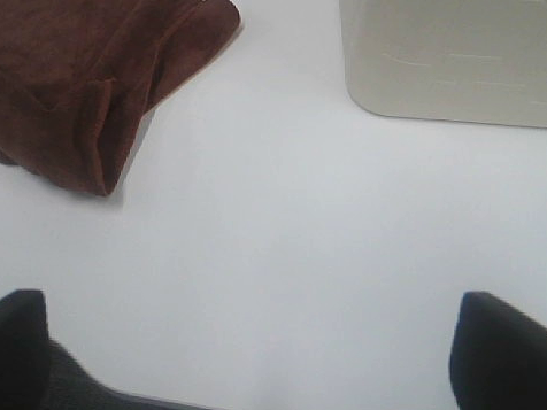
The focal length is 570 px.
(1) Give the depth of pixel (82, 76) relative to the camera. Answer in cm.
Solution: About 43.3cm.
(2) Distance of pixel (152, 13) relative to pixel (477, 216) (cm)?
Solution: About 30.1cm.
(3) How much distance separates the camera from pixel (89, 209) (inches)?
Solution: About 15.3in.
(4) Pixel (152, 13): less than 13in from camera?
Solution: No.
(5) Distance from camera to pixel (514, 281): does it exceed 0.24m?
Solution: Yes.
